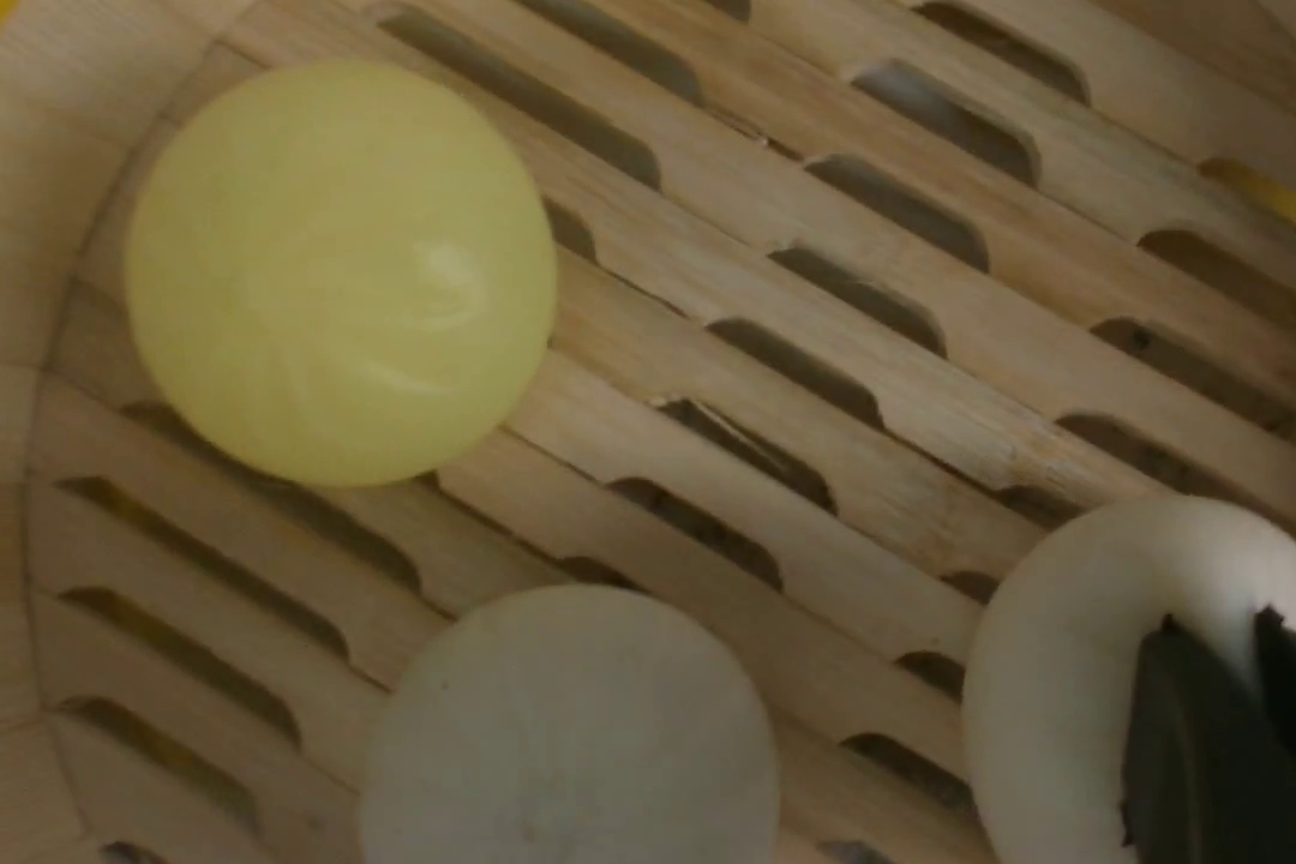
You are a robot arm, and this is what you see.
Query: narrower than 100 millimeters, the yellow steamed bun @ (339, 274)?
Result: Yes.
